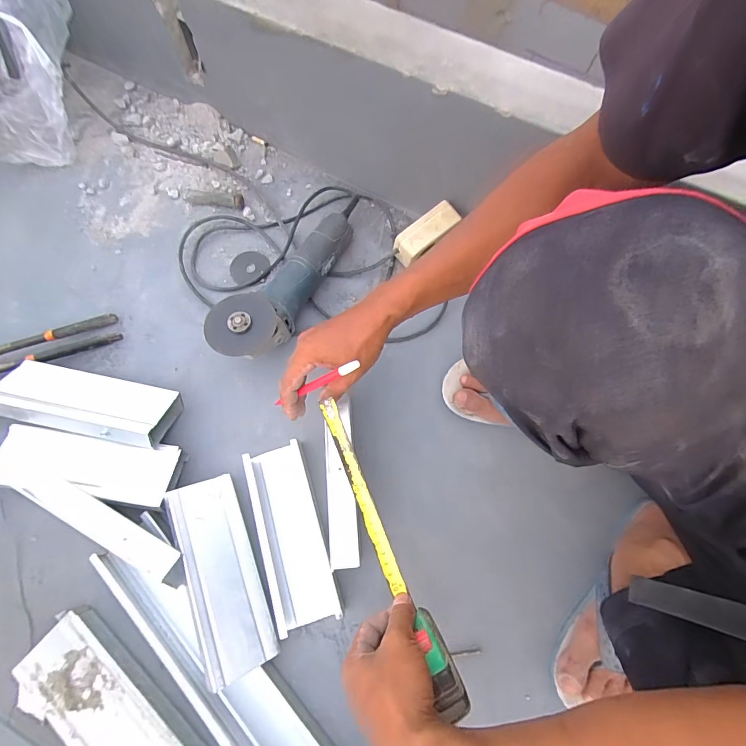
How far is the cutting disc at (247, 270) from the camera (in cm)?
63.1
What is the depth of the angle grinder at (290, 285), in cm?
58.3
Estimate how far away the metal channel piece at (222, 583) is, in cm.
46.5
